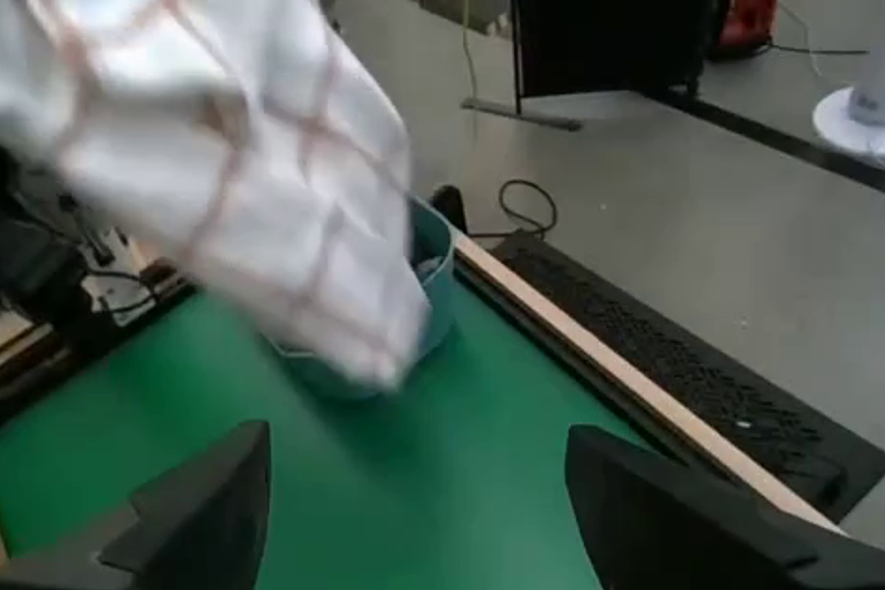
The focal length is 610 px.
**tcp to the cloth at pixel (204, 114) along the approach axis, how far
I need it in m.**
0.187 meters.

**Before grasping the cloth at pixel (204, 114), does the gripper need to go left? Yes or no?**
Yes.

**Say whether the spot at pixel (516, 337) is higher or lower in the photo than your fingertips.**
Higher.

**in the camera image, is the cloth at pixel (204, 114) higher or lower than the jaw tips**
Higher.

